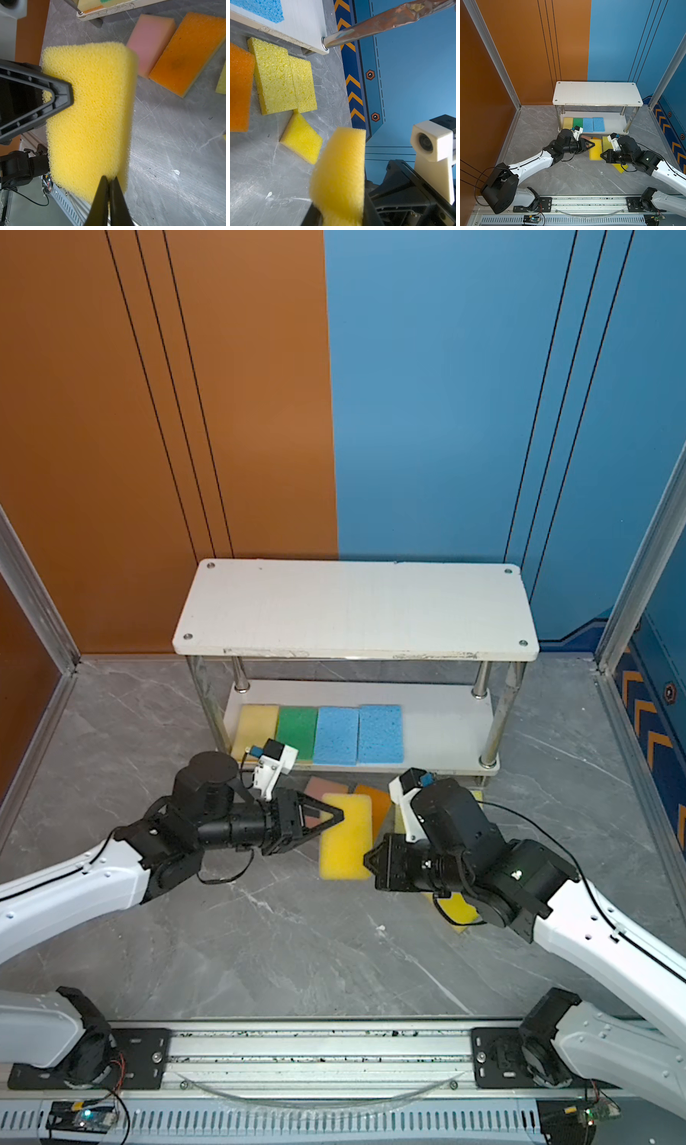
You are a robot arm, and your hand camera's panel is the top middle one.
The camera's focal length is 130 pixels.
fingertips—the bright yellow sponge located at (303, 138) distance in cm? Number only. 22.8
